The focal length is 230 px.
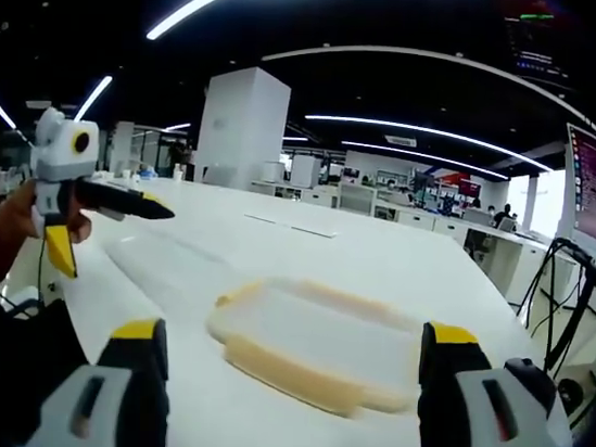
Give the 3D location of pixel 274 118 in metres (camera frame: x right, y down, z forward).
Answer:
(-0.388, -1.751, 3.536)

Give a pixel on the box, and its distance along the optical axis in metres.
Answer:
(312, 331), 0.213 metres

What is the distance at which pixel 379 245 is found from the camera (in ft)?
1.97

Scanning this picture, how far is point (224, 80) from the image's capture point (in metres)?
3.15

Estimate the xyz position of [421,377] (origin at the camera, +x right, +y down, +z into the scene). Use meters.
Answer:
(0.057, 0.070, 0.076)

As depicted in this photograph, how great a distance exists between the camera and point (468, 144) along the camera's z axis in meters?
4.22

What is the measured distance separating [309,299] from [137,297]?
0.688 feet

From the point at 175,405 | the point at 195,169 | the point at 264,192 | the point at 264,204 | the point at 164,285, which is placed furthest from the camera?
the point at 195,169

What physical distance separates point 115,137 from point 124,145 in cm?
38.2

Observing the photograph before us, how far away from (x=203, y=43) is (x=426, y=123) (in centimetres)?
444.8

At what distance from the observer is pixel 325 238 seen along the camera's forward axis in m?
0.60

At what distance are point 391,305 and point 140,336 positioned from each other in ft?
0.97

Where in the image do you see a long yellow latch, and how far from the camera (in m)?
(290, 370), 0.147 m

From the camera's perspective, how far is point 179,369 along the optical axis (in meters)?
0.13

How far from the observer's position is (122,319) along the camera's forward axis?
0.16m

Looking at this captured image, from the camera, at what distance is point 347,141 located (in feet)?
17.60

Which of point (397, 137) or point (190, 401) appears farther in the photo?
point (397, 137)

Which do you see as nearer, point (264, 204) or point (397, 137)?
point (264, 204)

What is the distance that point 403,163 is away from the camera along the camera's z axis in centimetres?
508.2
